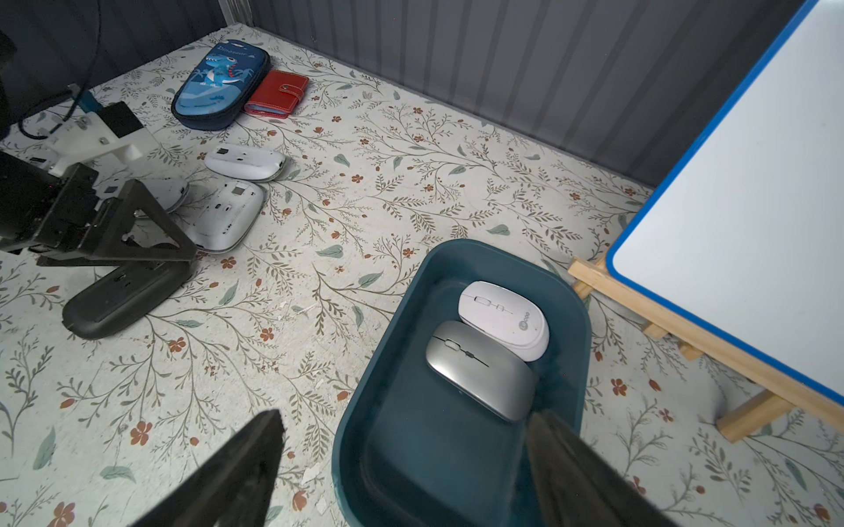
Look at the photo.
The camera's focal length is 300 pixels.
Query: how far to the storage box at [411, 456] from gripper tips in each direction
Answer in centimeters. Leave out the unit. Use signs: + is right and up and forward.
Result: (+0.1, -17.6, +10.0)
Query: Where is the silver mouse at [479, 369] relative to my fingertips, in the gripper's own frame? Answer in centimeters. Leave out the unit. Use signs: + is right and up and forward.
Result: (+6.5, -12.3, +14.3)
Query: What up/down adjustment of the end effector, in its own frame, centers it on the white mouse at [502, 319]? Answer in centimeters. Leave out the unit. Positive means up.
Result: -9.8
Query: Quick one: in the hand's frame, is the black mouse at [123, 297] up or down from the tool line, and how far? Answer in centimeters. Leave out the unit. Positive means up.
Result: -8.1
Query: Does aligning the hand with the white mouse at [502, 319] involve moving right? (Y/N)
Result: Y.
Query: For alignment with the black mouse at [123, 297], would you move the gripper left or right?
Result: left
